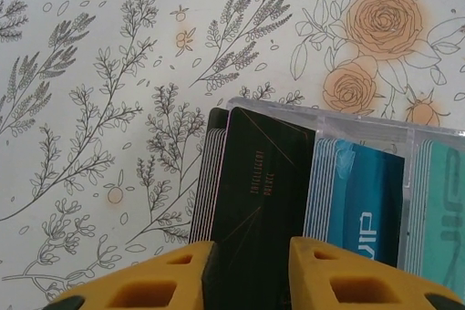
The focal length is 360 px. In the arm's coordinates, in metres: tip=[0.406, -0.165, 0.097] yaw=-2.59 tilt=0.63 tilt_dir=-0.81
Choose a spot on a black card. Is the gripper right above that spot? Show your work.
Black card: at (263, 187)
Spot straight below the gripper: (267, 240)
Offset right in the image ≈ -0.001 m
Offset up in the image ≈ 0.018 m
Image right, in the arm's axes = (cos(yaw), sin(yaw)) = (cos(-2.59), sin(-2.59)) = (-0.852, -0.524)
Image up, in the arm's axes = (-sin(yaw), cos(yaw)) = (0.524, -0.852)
Move = offset right × image right + offset up × image up = -0.001 × (-0.852, -0.524) + 0.018 × (0.524, -0.852) = (0.010, -0.015) m
Goal = tip + move = (0.406, -0.165) + (0.010, -0.015) = (0.416, -0.180) m
Length of the move = √(0.010² + (-0.015)²) = 0.018 m
Lined up (within 0.02 m)? 0.018 < 0.02, so yes
